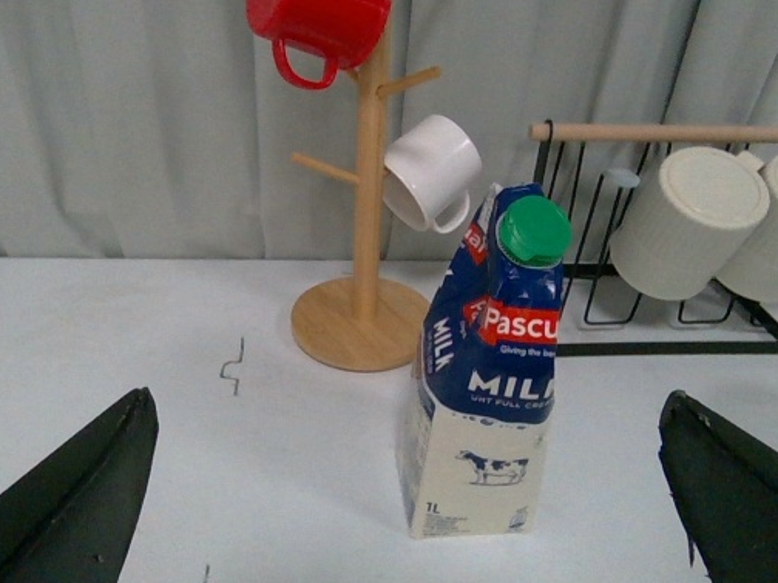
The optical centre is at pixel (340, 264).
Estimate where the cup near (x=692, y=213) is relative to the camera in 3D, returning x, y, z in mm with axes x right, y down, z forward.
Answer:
(238, -35, 415)
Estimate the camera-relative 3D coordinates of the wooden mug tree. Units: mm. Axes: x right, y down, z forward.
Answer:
(14, 48, 525)
